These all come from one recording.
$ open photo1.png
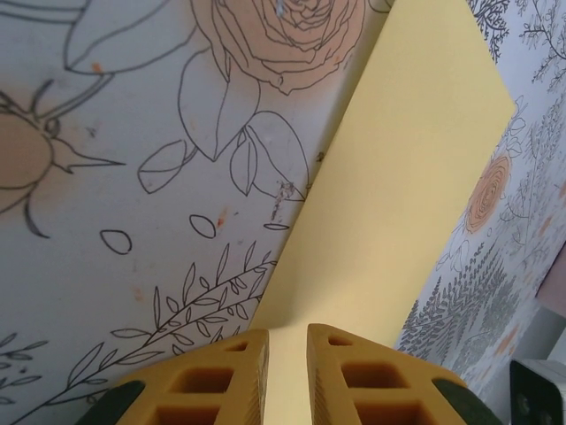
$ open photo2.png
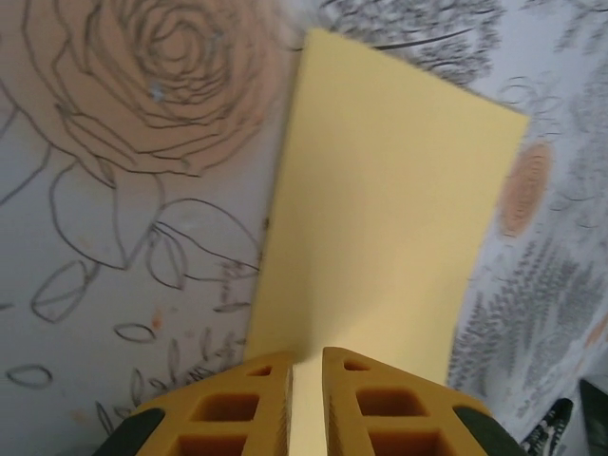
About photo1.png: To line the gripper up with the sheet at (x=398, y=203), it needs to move 3.5 centimeters to the right.
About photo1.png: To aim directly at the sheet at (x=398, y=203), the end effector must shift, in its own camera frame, up.
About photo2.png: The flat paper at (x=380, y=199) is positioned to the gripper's right.
